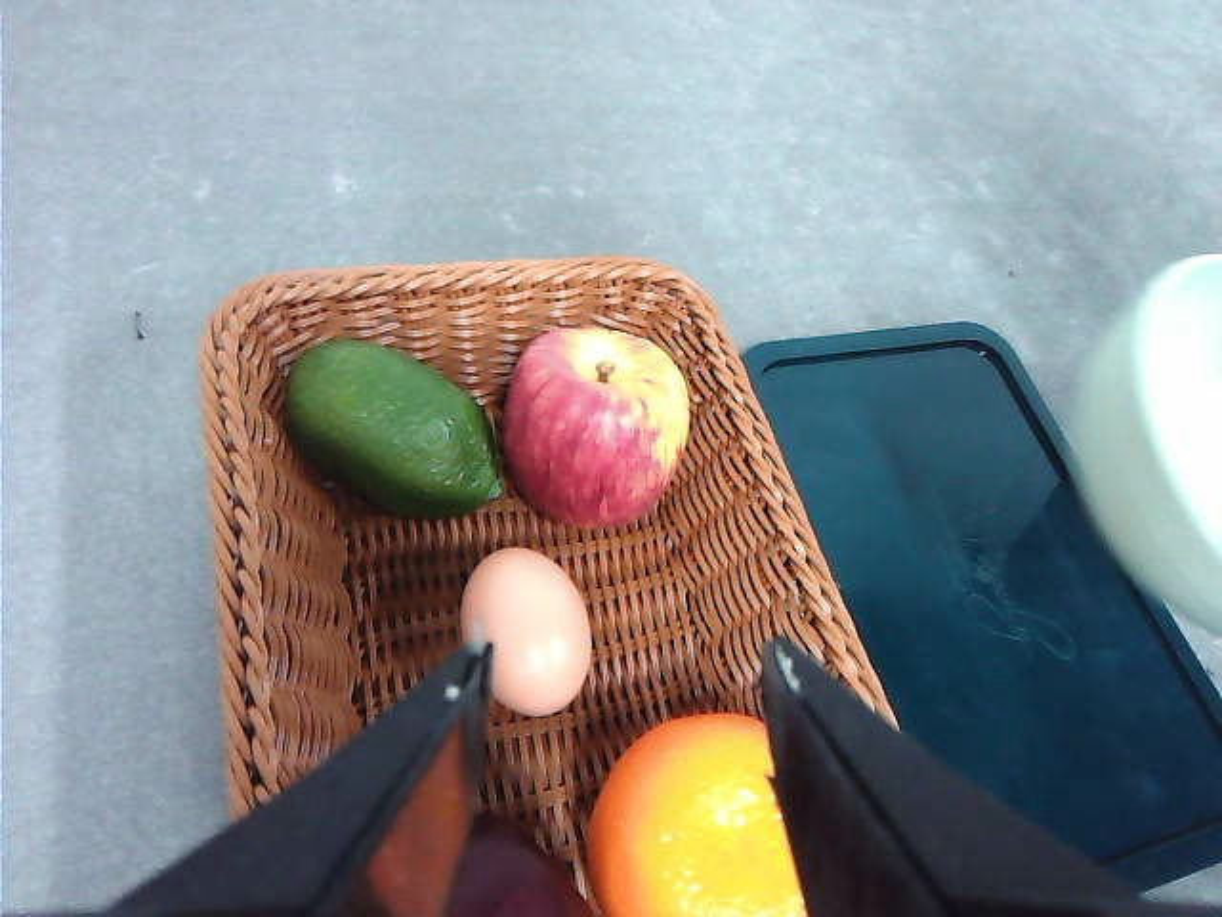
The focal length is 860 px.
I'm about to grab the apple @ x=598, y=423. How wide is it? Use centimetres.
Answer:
6.9
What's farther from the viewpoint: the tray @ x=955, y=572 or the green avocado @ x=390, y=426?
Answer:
tray
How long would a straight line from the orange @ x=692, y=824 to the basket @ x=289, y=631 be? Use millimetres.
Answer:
137
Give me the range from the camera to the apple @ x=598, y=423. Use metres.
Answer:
0.300
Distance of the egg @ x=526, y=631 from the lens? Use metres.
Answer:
0.286
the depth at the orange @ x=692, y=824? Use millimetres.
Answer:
247
